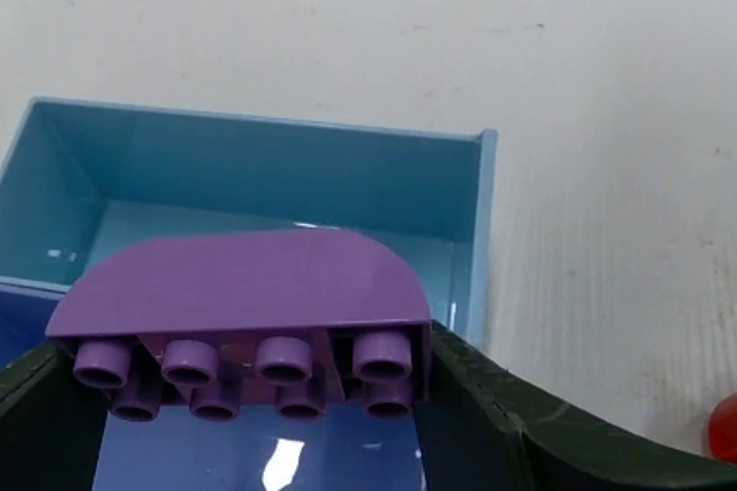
Suppose the picture is shown in a mirror. Does the adjoining light blue bin at x=99, y=179 then appear on the right? Answer: yes
If I push the adjoining light blue bin at x=99, y=179 from its right side, will it move away from the centre or toward the centre of the photo? Answer: away from the centre
